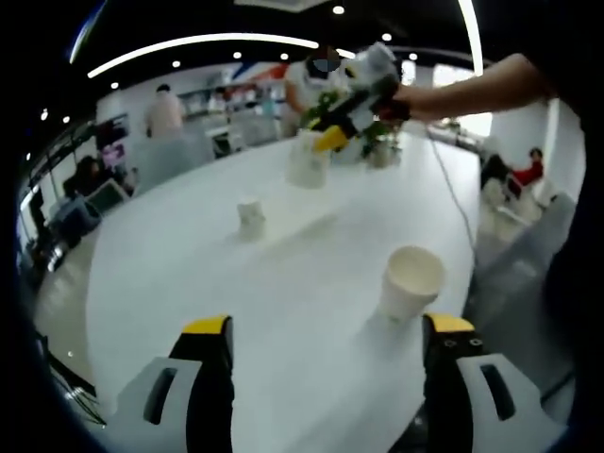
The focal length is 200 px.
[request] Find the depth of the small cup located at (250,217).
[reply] About 37.4 centimetres.
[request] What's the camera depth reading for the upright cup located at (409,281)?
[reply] About 19.5 centimetres.
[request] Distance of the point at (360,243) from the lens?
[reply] About 39.1 centimetres.
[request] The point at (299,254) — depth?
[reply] About 36.9 centimetres.
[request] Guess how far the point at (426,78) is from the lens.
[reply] About 325.3 centimetres.
